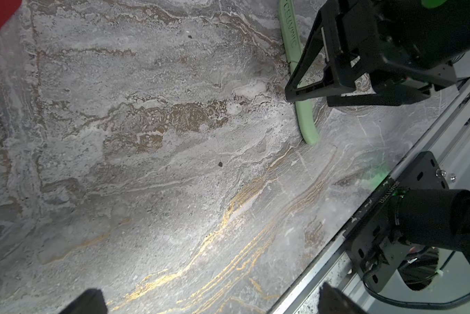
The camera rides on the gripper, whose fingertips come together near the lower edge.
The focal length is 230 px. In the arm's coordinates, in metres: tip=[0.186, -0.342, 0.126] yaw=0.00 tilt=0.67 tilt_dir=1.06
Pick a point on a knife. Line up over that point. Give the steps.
Knife: pixel (307, 122)
Spot straight below the gripper: (167, 247)
Error right in the image ≈ 0.151 m
Error up in the image ≈ 0.116 m
Image right, in the arm's axes = (cos(yaw), sin(yaw)) = (cos(0.00), sin(0.00)) = (1.000, 0.000)
Image up, in the arm's axes = (-sin(yaw), cos(yaw)) = (0.000, 1.000)
Move = error right * image right + error up * image up = 0.151 * (1.000, 0.000) + 0.116 * (0.000, 1.000) = (0.151, 0.116) m
Goal = tip + move = (0.186, -0.342) + (0.151, 0.116) = (0.337, -0.226) m
Length of the move = sqrt(0.151^2 + 0.116^2) = 0.190 m
Already lined up (within 0.02 m)? 0.190 >= 0.02, so no
